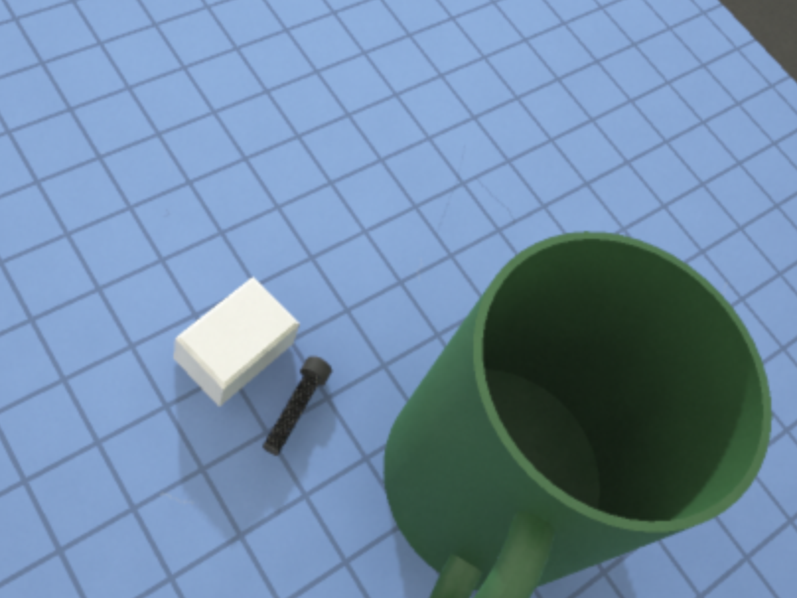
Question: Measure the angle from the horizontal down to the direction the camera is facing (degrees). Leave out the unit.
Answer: 61

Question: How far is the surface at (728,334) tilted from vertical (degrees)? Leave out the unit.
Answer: 2

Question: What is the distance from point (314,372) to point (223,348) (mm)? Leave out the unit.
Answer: 31

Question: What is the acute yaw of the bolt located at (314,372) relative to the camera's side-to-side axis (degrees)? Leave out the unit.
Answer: 64

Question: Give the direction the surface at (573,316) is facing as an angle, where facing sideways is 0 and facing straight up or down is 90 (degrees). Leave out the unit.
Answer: 1

